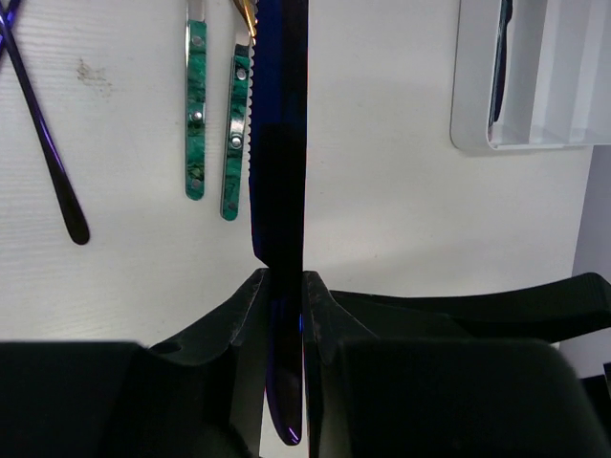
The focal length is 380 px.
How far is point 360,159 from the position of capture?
1.093ft

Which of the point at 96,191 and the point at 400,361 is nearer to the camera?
the point at 400,361

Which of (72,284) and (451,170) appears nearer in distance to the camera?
(72,284)

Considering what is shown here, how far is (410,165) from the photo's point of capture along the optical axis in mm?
363

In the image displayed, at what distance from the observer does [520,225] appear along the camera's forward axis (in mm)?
474

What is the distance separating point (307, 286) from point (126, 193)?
17.7 cm

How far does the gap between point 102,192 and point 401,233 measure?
10.46 inches

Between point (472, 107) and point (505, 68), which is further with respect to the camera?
point (505, 68)

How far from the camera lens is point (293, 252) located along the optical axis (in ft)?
0.443

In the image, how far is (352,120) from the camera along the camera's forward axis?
1.050ft

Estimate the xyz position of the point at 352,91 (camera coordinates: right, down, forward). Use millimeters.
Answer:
(39, -115, 314)

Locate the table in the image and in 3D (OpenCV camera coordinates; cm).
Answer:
[401, 211], at (9.4, -1.7, 36.9)

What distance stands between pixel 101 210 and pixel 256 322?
187 mm

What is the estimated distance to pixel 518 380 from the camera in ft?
0.103

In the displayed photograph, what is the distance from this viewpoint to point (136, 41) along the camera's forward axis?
0.230 m

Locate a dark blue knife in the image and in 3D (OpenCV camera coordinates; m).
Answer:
(282, 143), at (-0.008, -0.028, 0.124)

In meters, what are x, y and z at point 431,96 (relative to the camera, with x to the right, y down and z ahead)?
(0.120, -0.127, 0.359)

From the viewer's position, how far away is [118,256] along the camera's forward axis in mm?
250

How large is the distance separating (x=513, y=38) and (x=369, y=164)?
22.1 centimetres
